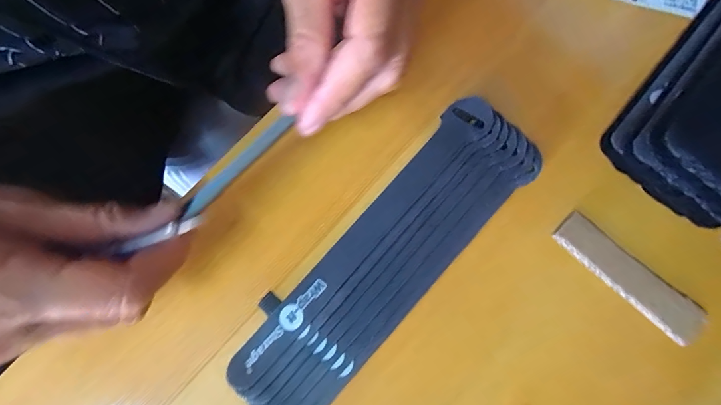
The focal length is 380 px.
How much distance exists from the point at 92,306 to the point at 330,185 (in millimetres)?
122

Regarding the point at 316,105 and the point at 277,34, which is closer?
the point at 316,105

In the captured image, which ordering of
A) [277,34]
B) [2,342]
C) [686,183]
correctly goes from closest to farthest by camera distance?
1. [2,342]
2. [686,183]
3. [277,34]

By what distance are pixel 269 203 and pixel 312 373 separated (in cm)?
9.2

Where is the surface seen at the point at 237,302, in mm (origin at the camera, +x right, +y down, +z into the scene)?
(-66, 53, 203)

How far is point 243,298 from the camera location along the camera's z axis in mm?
203

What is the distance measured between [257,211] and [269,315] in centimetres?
5.7

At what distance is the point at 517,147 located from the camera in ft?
0.705

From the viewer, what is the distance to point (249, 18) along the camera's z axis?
331 mm

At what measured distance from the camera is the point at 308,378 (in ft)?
0.629

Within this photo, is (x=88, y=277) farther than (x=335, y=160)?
No

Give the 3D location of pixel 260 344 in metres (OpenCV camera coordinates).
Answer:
(-0.052, 0.074, 0.197)

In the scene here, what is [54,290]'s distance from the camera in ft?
0.444

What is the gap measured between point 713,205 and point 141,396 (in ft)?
1.008

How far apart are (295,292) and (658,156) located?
0.631 feet

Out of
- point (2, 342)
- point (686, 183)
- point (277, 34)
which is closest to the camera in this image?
point (2, 342)

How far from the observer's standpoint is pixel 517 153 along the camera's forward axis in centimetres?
21.5

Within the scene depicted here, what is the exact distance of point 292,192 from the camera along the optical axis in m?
0.216

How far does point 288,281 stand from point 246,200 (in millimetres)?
51

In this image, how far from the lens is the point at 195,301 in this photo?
203mm

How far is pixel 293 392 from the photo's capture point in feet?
0.622

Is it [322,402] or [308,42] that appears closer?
[308,42]

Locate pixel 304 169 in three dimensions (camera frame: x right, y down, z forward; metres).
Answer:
(-0.032, -0.019, 0.220)
